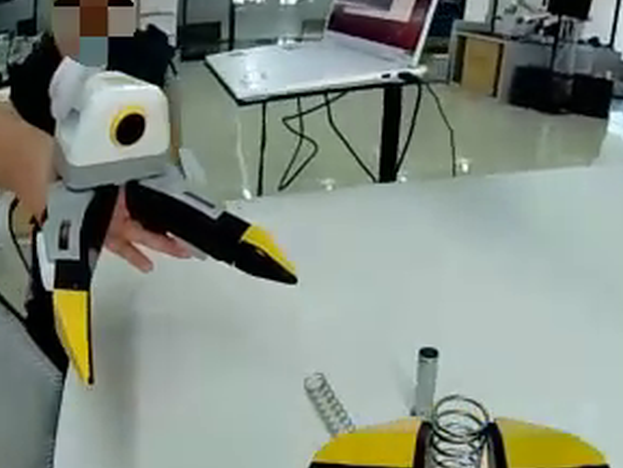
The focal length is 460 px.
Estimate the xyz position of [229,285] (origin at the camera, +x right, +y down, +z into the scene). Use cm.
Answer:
(-8.2, 4.9, 44.2)

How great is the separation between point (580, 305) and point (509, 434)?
0.366 metres

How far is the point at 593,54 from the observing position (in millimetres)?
4119

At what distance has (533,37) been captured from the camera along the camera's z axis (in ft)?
14.134

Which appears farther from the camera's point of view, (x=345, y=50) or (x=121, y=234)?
(x=345, y=50)

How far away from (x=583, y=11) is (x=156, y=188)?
5.102 metres

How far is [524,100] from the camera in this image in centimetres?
436.7

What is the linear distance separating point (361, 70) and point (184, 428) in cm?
51.7

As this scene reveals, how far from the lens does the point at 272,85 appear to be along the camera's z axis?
1.887 feet

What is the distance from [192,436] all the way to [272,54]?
0.656 meters

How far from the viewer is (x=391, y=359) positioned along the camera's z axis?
342 mm

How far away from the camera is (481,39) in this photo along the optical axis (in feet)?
14.424

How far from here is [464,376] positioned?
1.042 feet

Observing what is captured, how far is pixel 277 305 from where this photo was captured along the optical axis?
41.2cm

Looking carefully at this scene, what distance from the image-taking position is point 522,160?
9.109 ft

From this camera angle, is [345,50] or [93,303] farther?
[345,50]

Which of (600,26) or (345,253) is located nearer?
(345,253)

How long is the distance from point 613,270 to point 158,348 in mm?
485

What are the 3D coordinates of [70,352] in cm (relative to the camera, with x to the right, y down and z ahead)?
(-12.8, 5.7, 20.6)

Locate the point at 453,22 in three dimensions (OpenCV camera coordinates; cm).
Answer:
(159.0, -258.5, 493.7)

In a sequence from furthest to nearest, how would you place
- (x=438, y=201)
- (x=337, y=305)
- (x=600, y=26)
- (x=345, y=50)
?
(x=600, y=26) → (x=345, y=50) → (x=438, y=201) → (x=337, y=305)

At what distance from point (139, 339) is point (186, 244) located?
4.23 inches

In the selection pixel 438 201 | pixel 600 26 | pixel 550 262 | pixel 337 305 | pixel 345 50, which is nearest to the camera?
pixel 337 305
